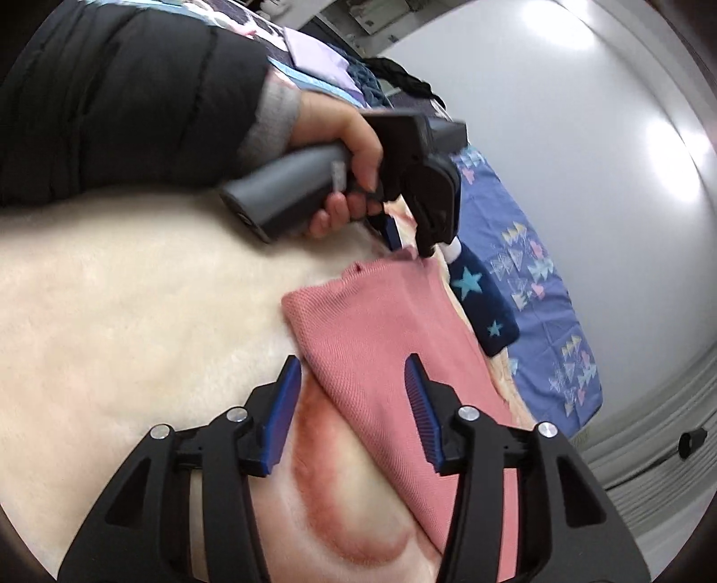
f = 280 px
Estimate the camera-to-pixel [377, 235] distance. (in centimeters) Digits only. 28.0
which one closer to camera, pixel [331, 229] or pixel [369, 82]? pixel [331, 229]
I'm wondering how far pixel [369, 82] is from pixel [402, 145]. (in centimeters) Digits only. 111.2
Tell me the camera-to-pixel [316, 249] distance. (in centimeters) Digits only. 18.2
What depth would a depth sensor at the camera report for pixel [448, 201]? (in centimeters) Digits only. 18.8
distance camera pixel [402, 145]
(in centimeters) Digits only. 16.5
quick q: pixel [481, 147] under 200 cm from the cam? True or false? true
